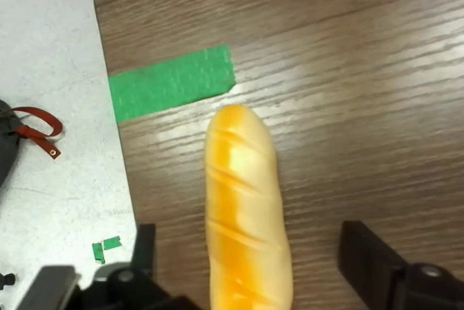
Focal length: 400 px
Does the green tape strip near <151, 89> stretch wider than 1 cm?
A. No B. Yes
B
